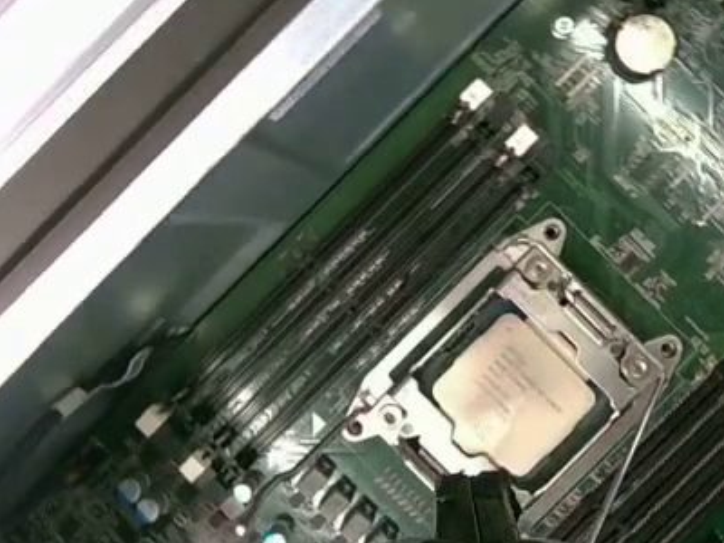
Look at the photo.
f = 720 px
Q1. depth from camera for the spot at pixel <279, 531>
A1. ~25 centimeters

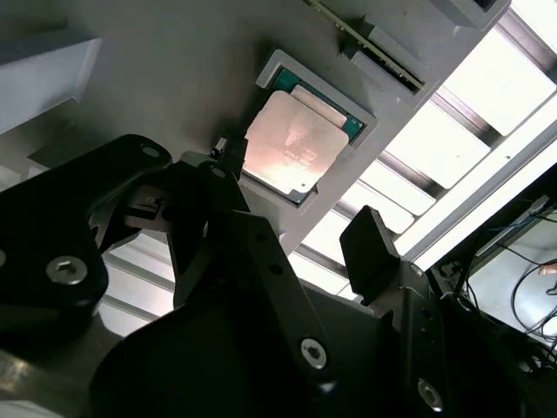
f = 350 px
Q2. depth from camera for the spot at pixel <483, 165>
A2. ~19 centimeters

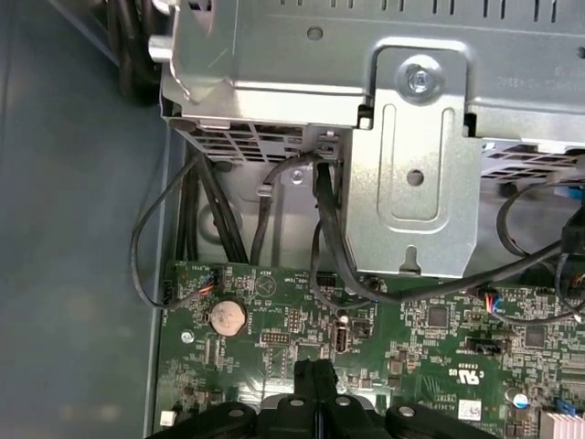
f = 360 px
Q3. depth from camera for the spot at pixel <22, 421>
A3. ~11 centimeters

